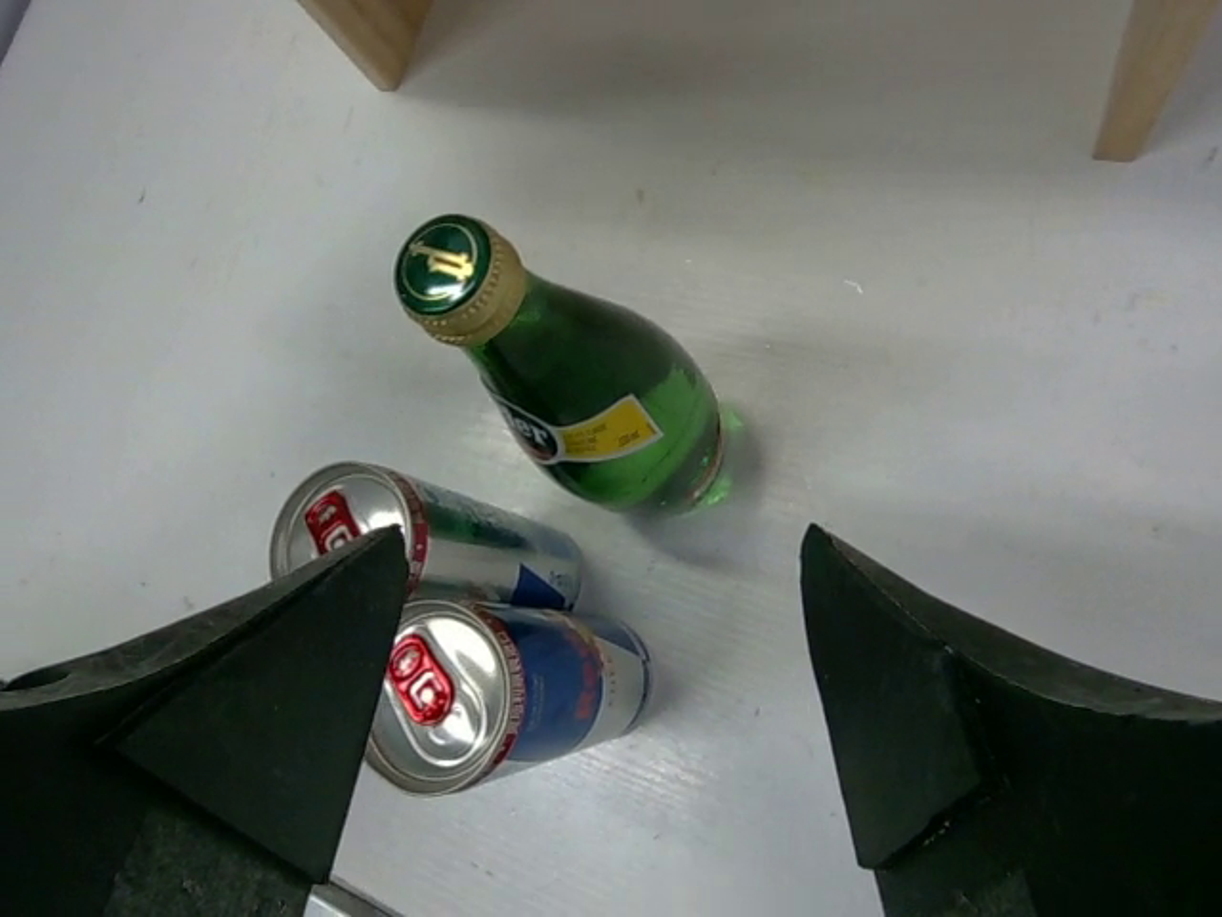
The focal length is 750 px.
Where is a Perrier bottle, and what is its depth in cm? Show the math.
Location: (596, 390)
Opposite edges: (507, 422), (620, 308)
Span in pixels = sqrt((620 - 507)**2 + (422 - 308)**2) = 161 px
True span ~ 4.8 cm
Depth = focal length * true span / span in pixels = 750 * 4.8 / 161 = 22.4 cm
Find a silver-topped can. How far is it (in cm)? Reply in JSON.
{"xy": [472, 549], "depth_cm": 24.0}
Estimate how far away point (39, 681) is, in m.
0.075
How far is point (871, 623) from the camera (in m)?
0.103
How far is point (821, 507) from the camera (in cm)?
31.0
